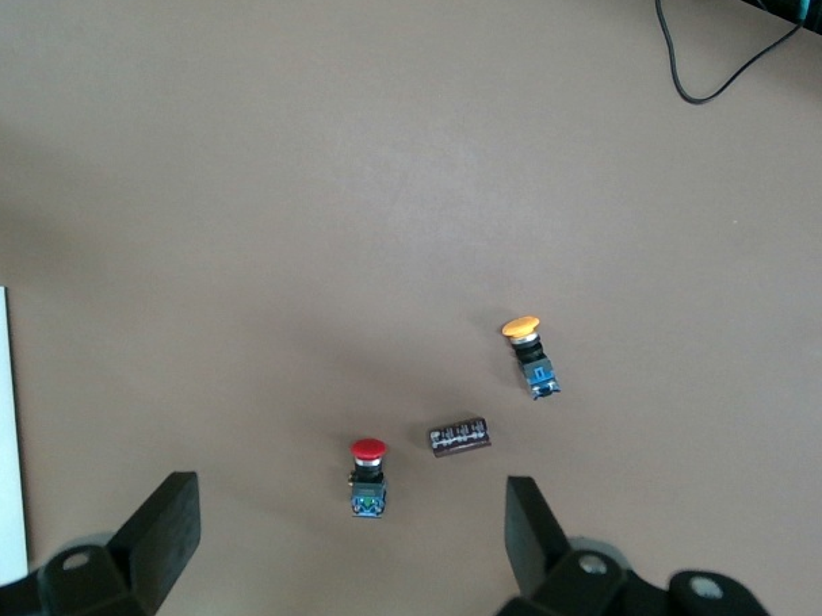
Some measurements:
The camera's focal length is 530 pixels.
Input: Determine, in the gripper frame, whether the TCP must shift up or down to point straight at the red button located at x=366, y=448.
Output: down
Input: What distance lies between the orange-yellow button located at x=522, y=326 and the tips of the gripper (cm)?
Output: 39.2
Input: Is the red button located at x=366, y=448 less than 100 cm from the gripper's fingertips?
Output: Yes.
